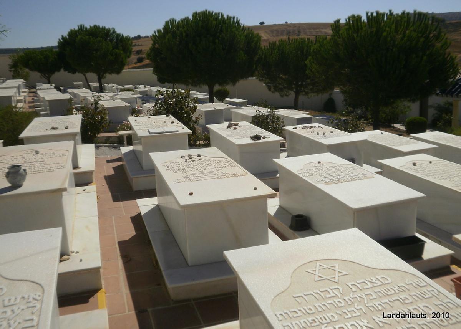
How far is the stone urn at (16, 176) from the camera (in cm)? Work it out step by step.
Edge pixels: (16, 164), (16, 187)
True size ≈ 28.8 cm
Size in the image = 187 − 164 = 23 px
Focal length ≈ 420 px
Depth = focal length × true size ÷ size in the image = 420 × 28.8 ÷ 23 = 525.9 cm
